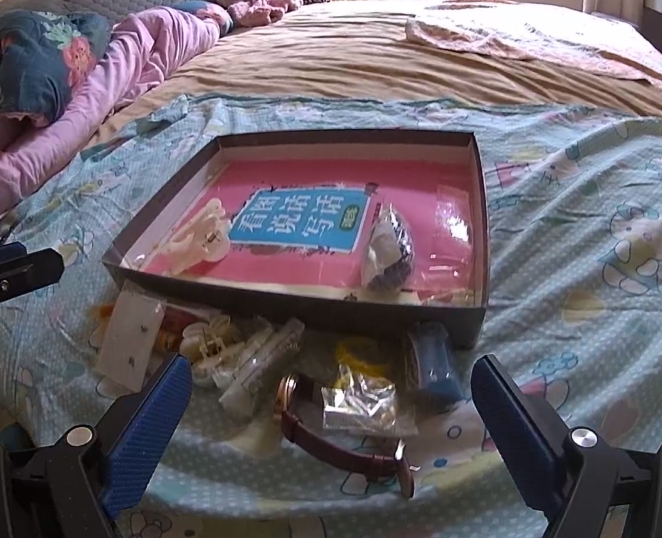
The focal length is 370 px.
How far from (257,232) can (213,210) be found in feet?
0.149

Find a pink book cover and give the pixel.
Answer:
(293,218)

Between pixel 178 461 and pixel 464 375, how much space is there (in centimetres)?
18.2

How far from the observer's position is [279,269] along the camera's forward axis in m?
0.291

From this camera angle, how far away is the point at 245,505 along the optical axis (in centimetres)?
16.6

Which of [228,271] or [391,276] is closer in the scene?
[391,276]

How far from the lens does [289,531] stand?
0.156m

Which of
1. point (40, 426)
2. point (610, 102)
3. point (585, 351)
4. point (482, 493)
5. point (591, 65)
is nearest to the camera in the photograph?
point (482, 493)

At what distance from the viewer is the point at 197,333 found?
0.749 ft

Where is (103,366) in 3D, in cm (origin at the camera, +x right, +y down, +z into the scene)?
(-16.4, 7.2, 22.7)

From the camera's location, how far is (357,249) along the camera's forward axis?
29.4 cm

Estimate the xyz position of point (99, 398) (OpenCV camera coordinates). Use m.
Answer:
(-0.171, 0.097, 0.225)

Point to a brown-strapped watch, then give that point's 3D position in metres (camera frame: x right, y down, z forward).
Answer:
(334,455), at (0.002, 0.091, 0.165)

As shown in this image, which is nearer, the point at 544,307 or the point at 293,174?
the point at 544,307

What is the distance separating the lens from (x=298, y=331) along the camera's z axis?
0.757 feet

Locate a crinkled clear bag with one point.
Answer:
(365, 406)

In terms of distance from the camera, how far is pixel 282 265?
293mm

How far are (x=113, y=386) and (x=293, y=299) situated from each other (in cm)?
15.7

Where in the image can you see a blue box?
(432,364)

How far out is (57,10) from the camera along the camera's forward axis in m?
0.944

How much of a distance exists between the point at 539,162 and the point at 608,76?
46.4cm
